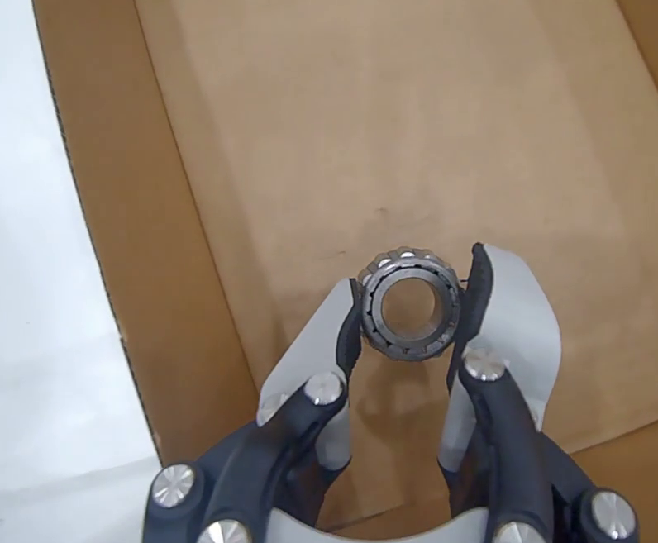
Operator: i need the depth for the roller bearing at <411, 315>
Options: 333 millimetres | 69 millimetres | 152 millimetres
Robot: 152 millimetres
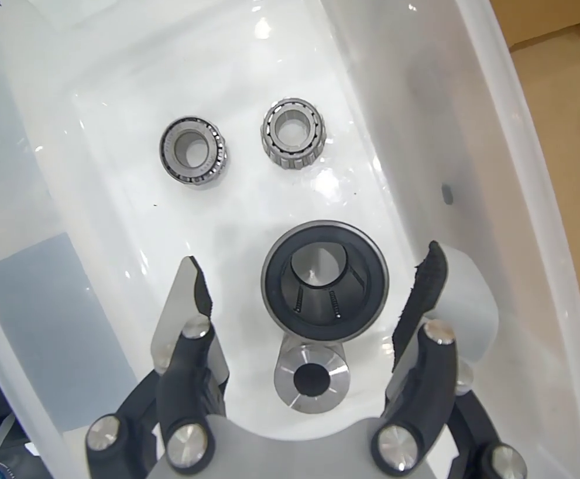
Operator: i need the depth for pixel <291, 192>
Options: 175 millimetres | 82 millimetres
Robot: 175 millimetres
